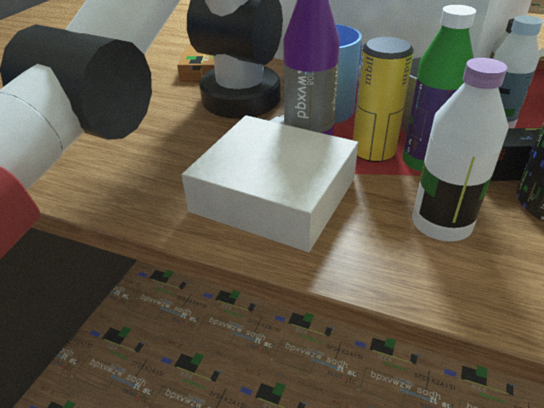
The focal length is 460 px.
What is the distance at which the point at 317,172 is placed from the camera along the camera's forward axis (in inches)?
17.83

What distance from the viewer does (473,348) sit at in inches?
14.42

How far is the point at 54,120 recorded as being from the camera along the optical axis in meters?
0.372

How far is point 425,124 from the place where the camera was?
1.637ft

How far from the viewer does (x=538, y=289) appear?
40.0 centimetres

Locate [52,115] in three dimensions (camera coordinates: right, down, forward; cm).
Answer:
(-17.7, -7.1, 37.0)

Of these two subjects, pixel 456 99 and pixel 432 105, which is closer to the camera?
pixel 456 99

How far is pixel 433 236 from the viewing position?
449 mm

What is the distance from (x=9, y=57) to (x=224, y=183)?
21.7 cm

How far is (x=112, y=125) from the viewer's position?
0.415 meters

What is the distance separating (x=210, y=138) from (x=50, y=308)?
100.6cm

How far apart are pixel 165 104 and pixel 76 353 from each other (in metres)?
1.053

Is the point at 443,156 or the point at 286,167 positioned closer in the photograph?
the point at 443,156

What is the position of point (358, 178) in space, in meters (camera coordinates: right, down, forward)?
(0.099, -0.029, 0.528)

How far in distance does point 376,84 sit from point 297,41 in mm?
95

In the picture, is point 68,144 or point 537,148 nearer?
point 68,144

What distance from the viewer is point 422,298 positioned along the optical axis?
395mm
